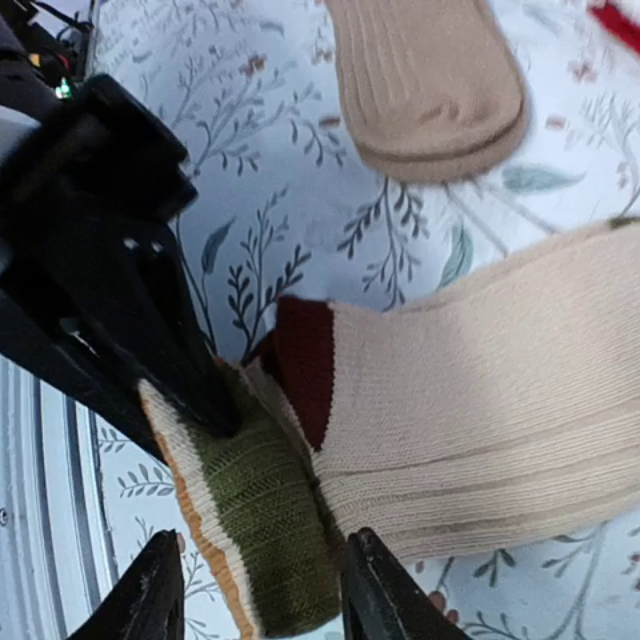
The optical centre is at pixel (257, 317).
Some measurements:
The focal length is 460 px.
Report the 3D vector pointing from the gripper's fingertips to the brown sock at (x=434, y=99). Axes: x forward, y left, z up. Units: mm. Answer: [66, -70, 140]
